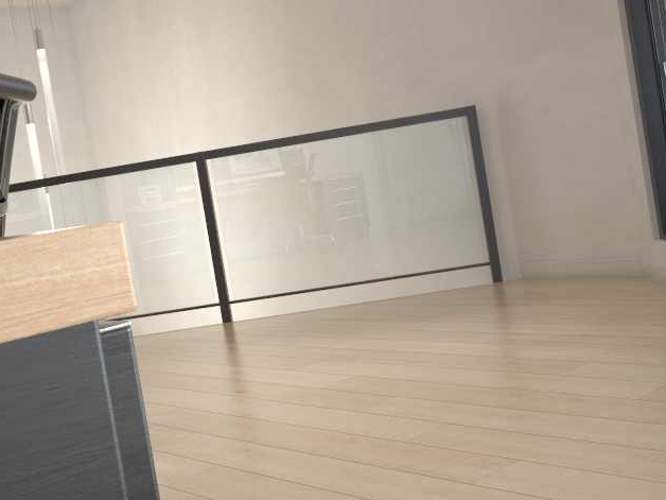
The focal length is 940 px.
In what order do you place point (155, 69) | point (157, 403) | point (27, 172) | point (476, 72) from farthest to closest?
point (27, 172) > point (155, 69) > point (476, 72) > point (157, 403)

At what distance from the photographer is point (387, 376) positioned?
3.44m

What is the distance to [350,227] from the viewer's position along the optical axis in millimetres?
5396

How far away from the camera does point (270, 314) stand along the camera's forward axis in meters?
7.12

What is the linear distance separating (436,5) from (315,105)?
4.04 ft

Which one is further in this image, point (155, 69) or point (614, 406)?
point (155, 69)

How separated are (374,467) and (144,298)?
10.8 feet

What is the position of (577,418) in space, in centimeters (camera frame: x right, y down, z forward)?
(65, 45, 259)

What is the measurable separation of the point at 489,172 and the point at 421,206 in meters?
0.43

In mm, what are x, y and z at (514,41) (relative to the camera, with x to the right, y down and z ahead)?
(981, -1125, 5123)

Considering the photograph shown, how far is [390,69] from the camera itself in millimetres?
5805

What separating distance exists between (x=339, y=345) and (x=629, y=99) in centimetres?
182

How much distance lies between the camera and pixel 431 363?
3.54 metres

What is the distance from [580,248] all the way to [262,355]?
1875 millimetres

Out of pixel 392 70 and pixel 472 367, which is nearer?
pixel 472 367

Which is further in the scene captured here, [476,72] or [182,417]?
[476,72]

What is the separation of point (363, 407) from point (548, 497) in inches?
41.5

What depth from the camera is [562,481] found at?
214 centimetres

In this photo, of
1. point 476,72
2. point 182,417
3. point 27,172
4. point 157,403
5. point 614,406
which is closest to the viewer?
point 614,406

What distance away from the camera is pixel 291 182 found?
17.7 feet

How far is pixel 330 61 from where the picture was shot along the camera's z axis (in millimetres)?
6180

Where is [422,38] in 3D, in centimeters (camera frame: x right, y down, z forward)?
(53, -125, 558)

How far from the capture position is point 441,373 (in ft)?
11.0
